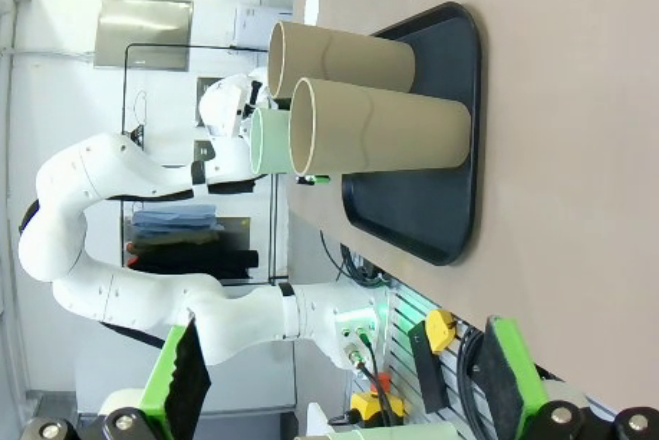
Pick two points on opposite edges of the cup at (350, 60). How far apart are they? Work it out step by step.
Real size ≈ 16.9 cm
Opposite edges: (269, 60), (414, 60)
Apparent size = 414 - 269 = 145 px
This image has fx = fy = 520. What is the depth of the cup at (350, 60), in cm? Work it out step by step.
Distance = focal length × real size / apparent size = 520 × 16.9 / 145 = 60.6 cm
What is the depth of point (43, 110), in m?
3.921
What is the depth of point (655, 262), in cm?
27.9
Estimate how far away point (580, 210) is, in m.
0.346
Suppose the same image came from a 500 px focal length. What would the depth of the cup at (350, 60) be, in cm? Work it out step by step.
Distance = focal length × real size / apparent size = 500 × 16.9 / 145 = 58.3 cm
